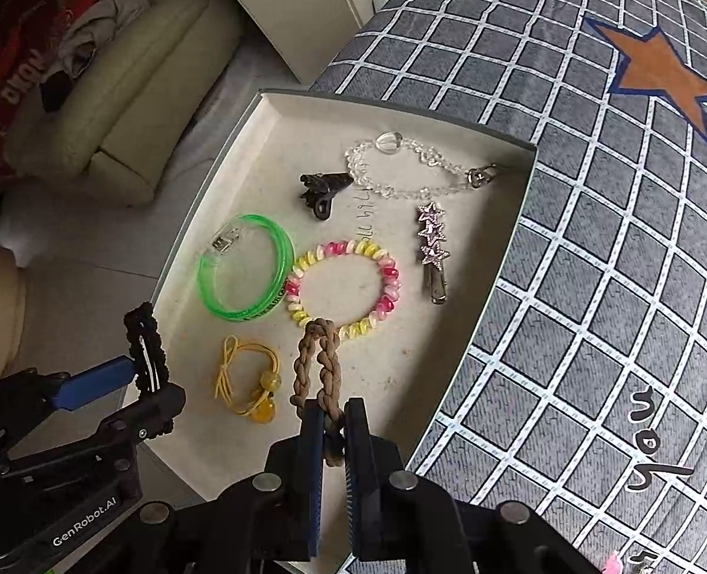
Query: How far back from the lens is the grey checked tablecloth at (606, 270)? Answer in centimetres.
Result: 19 centimetres
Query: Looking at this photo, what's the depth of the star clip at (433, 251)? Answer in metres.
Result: 0.22 metres
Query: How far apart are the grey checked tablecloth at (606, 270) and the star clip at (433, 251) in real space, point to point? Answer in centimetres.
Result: 11 centimetres
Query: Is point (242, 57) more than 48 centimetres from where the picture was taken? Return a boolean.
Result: True
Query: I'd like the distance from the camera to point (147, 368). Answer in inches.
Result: 8 inches
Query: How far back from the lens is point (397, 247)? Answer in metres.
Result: 0.23 metres
